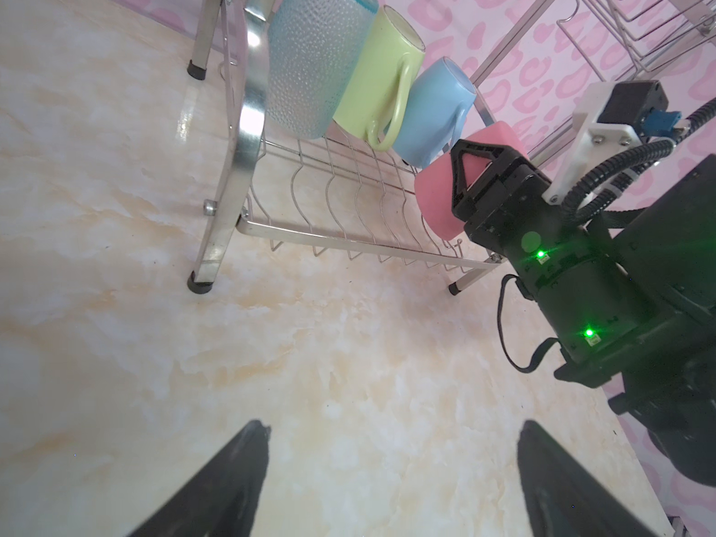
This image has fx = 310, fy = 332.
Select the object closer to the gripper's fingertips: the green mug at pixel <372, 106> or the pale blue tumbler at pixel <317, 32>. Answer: pale blue tumbler
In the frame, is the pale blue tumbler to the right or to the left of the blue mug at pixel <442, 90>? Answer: left
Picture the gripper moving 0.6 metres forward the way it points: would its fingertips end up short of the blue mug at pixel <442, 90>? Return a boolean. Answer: false
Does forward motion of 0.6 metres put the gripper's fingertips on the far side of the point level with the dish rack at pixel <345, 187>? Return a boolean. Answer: true
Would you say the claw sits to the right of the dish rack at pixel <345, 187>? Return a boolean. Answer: true
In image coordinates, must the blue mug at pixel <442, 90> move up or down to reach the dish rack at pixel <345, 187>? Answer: down
